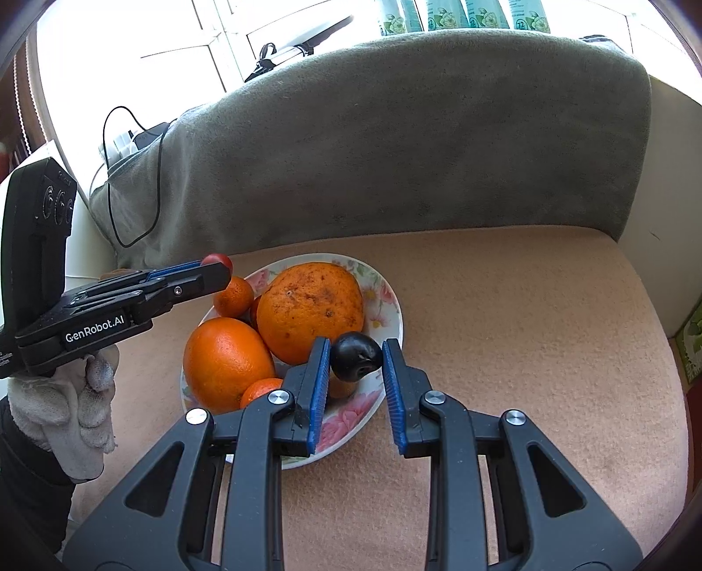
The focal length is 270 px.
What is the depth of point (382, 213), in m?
0.241
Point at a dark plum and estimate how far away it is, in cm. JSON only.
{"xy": [356, 357], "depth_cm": 11.5}
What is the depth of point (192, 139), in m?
0.204
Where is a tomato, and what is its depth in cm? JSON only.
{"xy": [220, 259], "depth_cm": 16.9}
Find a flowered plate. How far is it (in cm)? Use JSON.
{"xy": [386, 299], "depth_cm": 17.9}
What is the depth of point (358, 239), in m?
0.265
